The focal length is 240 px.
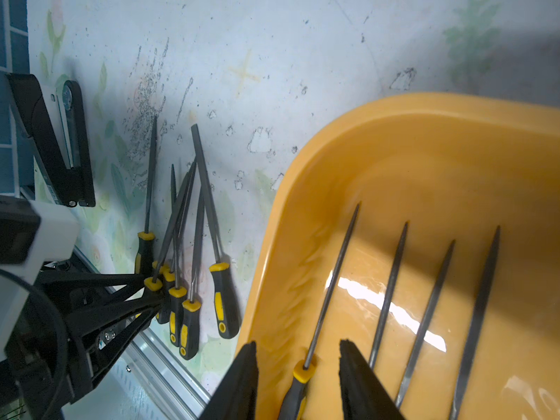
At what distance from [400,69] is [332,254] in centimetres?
10.7

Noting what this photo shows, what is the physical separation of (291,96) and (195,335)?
225 mm

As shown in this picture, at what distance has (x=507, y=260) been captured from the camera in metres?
0.107

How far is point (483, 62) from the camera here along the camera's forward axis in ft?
0.358

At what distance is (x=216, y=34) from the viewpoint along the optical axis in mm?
195

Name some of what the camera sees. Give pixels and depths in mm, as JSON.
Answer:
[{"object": "storage box", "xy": [425, 109], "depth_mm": 69}, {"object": "files", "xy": [425, 322], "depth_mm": 127}]

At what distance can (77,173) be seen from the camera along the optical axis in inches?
12.80

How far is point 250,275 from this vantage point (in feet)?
0.662

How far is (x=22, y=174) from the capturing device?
504mm

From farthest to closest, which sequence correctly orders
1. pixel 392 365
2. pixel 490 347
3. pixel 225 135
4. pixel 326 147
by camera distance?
pixel 225 135 → pixel 392 365 → pixel 490 347 → pixel 326 147

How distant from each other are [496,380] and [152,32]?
1.163 ft

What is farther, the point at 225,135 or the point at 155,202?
the point at 155,202

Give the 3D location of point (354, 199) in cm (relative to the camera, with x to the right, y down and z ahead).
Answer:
(4.6, -0.6, 14.2)

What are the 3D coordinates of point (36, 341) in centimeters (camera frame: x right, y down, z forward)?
(-15.9, 8.1, 16.0)

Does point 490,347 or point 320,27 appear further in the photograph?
point 320,27

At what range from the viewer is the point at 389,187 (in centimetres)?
13.2

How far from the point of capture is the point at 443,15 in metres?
0.116

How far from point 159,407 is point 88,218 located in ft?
0.870
